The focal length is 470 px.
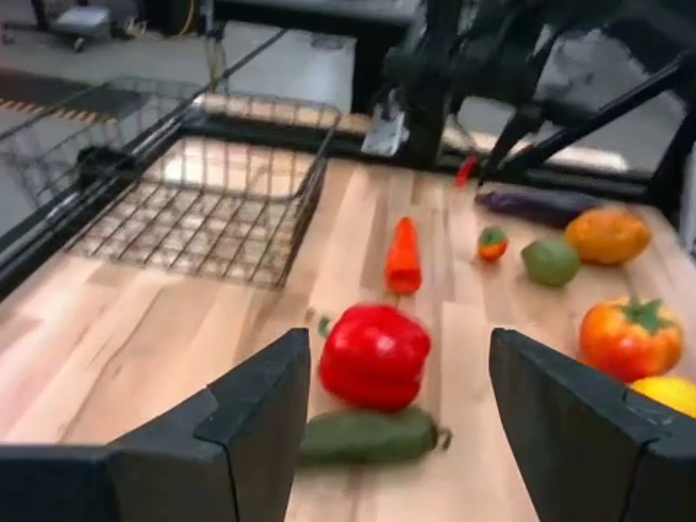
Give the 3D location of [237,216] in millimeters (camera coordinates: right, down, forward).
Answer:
(-134, -53, 573)

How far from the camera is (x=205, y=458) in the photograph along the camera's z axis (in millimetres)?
54

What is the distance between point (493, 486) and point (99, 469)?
0.35 meters

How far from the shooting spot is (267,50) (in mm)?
3929

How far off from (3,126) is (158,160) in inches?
105.88

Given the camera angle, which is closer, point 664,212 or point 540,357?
point 540,357

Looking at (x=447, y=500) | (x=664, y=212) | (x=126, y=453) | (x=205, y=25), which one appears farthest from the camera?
(x=205, y=25)

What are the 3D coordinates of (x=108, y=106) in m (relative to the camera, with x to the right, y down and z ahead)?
(-1.428, -0.920, 2.825)

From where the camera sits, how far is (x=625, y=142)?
310.2 cm

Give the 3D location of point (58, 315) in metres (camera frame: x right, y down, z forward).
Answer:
(-0.262, 0.049, 0.429)

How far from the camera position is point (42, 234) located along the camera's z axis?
490 millimetres

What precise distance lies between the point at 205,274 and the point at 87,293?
109 millimetres

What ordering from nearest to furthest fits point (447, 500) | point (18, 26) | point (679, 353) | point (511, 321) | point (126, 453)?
point (126, 453) < point (447, 500) < point (679, 353) < point (511, 321) < point (18, 26)

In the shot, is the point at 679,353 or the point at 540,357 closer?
the point at 540,357

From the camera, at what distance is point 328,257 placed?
0.53 meters

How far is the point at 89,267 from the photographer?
0.48m

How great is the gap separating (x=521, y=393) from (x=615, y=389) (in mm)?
18

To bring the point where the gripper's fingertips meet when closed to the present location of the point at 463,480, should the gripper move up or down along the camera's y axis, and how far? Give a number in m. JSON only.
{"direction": "down", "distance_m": 0.138}

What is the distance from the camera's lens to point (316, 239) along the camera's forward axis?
551 mm

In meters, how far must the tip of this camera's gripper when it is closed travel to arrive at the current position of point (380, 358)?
0.23

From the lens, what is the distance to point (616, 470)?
59 millimetres

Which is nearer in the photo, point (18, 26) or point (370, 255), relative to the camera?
point (370, 255)

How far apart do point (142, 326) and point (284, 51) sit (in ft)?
13.02

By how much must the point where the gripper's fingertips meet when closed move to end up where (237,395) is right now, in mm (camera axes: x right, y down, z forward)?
(-30, 0, -37)

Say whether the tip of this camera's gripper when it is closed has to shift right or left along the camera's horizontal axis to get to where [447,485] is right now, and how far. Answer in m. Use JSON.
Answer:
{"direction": "right", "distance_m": 0.058}

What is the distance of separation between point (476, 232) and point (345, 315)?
0.29m

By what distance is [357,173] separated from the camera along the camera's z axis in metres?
0.69
